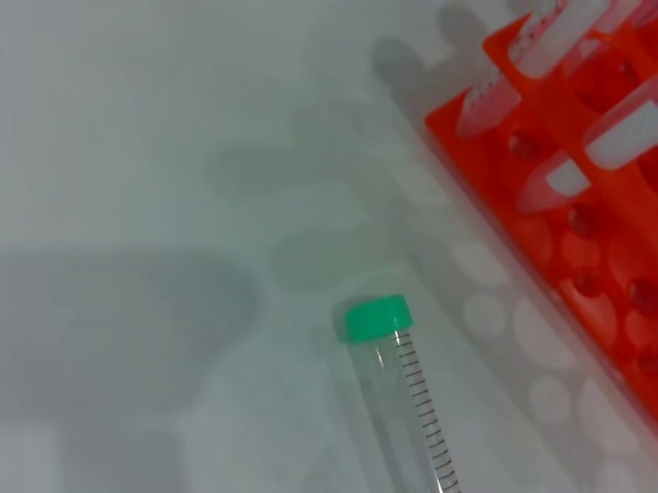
1. Determine whether the test tube at pixel (403,382) is positioned at a distance of less than 45 centimeters from the camera.
Yes
2. the rack at pixel (608,339) vs the spot at pixel (240,427), which is further away
rack at pixel (608,339)
3. How far does the spot at pixel (592,413) lie from the point of view of this shot? Give it in cm. Digits only.
22.0
4. Measured from the camera, is the spot at pixel (290,363) farther than the spot at pixel (594,240)?
No
5. Please report the distance between the lens and the spot at pixel (131,141). Give it in cm. Digits only.
20.2
6. From the camera, how far is the spot at pixel (621,417)? Give it in cm. Digits only.
22.2
7. how far between the spot at pixel (131,141) and the spot at pixel (594,240)
Give it in cm. Digits only.
16.6
